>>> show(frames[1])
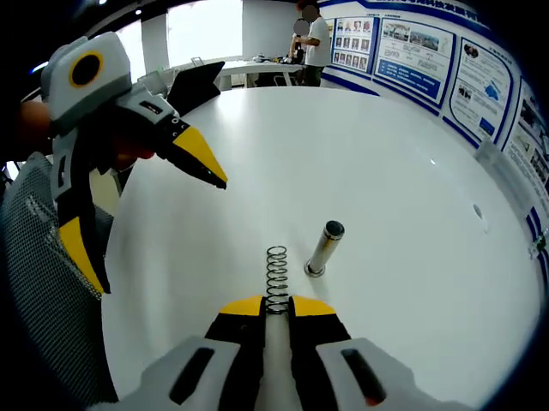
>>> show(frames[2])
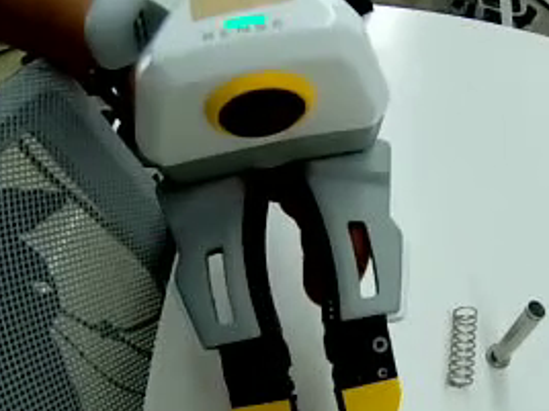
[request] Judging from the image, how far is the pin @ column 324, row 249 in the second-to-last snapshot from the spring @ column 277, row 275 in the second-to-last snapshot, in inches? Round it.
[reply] 2 in
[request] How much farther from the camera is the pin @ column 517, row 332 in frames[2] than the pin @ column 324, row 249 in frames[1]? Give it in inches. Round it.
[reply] 4 in
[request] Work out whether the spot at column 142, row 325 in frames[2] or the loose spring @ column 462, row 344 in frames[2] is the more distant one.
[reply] the spot at column 142, row 325 in frames[2]
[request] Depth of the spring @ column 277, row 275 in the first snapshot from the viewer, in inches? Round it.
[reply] 5 in
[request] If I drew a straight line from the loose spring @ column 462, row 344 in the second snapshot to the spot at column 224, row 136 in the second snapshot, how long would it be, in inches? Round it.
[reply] 8 in
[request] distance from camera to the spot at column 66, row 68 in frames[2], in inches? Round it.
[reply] 10 in
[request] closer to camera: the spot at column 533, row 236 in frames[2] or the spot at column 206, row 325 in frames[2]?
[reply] the spot at column 206, row 325 in frames[2]
